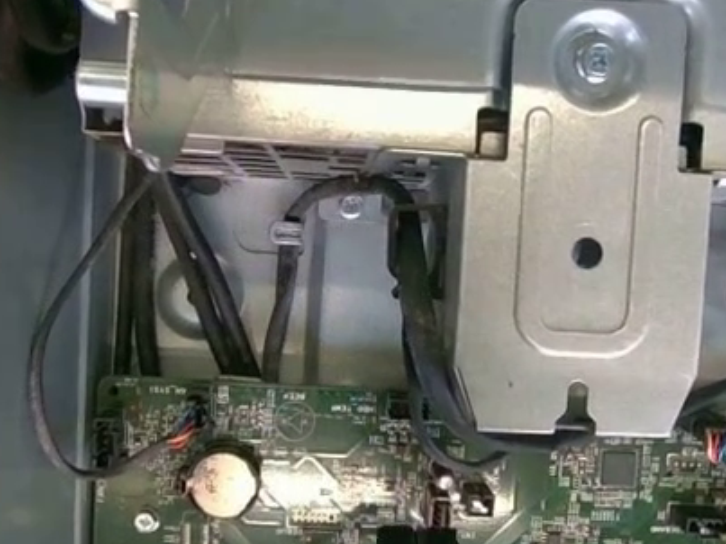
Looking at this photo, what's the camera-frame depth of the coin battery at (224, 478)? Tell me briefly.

The coin battery at (224, 478) sits 0.213 meters from the camera.

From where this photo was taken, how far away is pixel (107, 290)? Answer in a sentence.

In this image, the depth of pixel (107, 290) is roughly 0.225 meters.

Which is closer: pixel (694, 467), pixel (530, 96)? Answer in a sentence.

Of the two, pixel (694, 467) and pixel (530, 96), the one nearest the camera is pixel (530, 96).

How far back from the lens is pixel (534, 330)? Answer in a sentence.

From where the picture was taken, pixel (534, 330) is about 0.137 meters away.

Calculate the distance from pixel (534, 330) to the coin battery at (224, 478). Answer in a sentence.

As the crow flies, pixel (534, 330) to the coin battery at (224, 478) is 0.117 meters.

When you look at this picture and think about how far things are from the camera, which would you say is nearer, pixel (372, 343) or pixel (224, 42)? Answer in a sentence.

Looking at pixel (372, 343) and pixel (224, 42), the camera sits closer to pixel (224, 42).

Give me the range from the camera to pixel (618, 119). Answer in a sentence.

The distance between the camera and pixel (618, 119) comes out to 0.136 meters.

